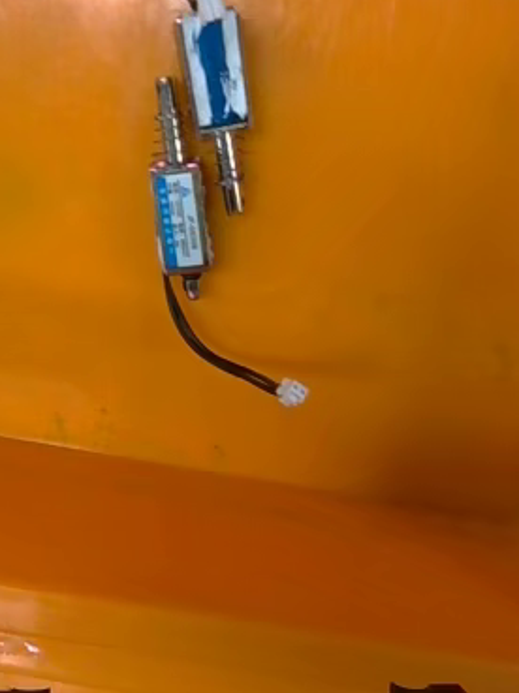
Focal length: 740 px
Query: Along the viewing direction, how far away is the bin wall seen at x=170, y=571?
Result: Approximately 19.9 cm.
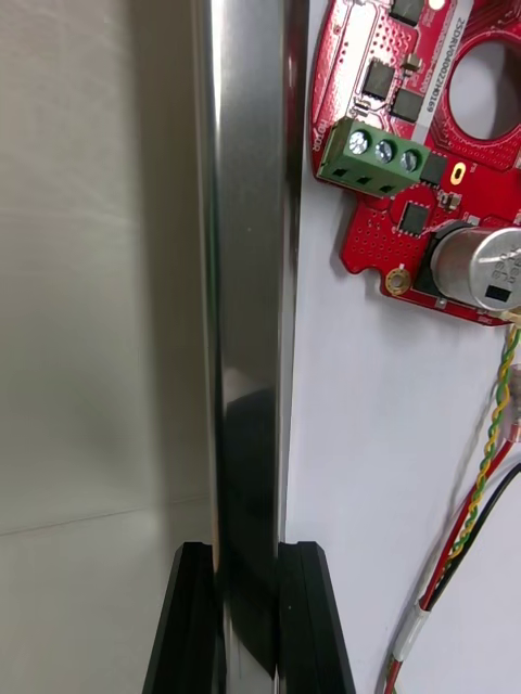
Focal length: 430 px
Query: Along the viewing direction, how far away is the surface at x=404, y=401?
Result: Approximately 13.7 cm.
